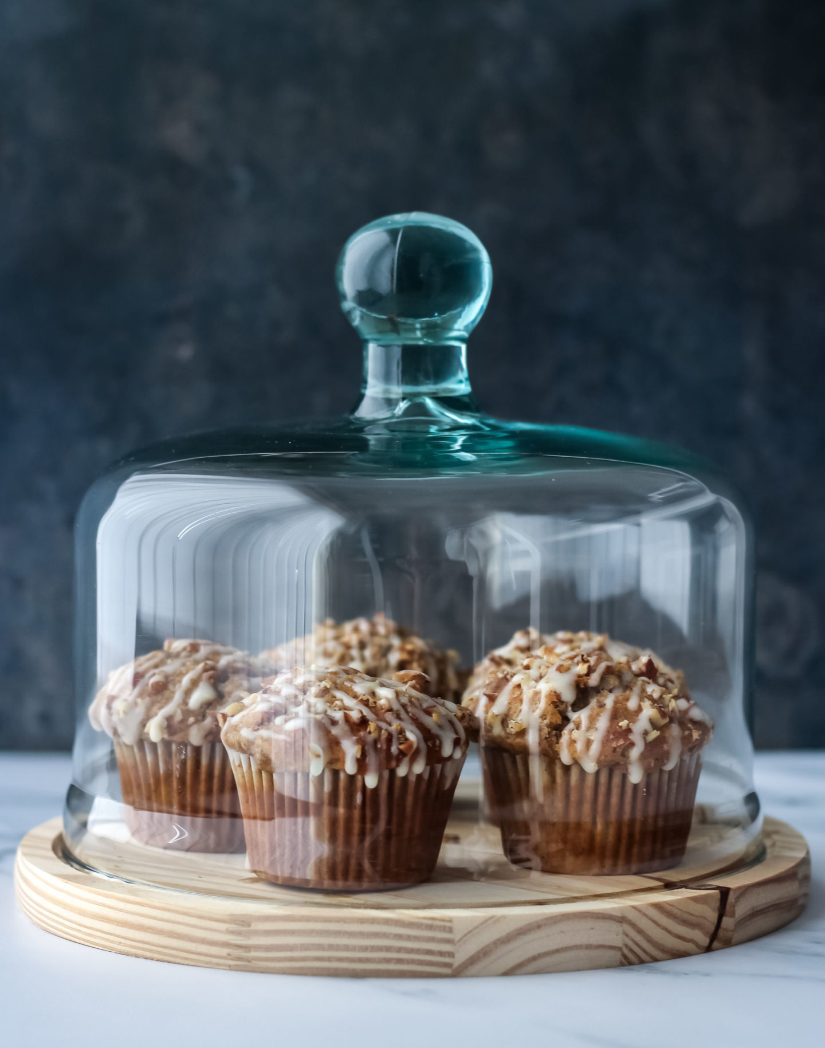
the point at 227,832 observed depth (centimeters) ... 56.4
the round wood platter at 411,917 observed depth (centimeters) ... 50.6
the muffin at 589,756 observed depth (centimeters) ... 55.5
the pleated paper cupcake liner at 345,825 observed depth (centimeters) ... 53.7
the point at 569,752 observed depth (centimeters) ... 55.8
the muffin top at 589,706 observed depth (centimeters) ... 56.3
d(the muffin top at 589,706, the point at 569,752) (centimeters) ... 1.7
